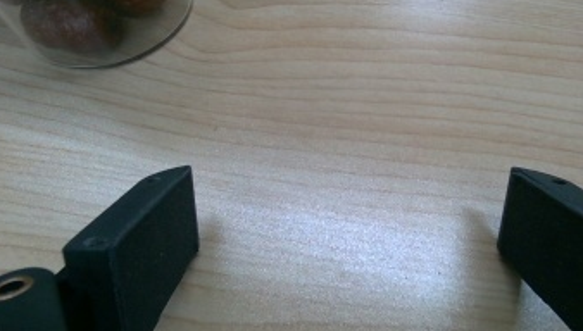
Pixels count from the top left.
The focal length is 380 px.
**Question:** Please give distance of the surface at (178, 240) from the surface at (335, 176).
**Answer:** ~3.5 centimetres

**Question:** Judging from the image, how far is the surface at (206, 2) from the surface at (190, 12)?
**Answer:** Looks like 0.6 centimetres.

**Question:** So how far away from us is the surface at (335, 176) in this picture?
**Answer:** The depth is 8.1 centimetres.

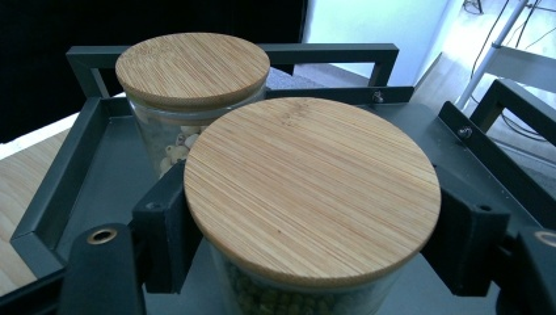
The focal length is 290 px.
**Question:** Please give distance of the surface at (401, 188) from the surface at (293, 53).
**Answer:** ~18.7 centimetres

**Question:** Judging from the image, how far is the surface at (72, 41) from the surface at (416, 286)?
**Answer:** Looks like 117.5 centimetres.

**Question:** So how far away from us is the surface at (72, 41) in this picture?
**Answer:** The depth is 93.3 centimetres.

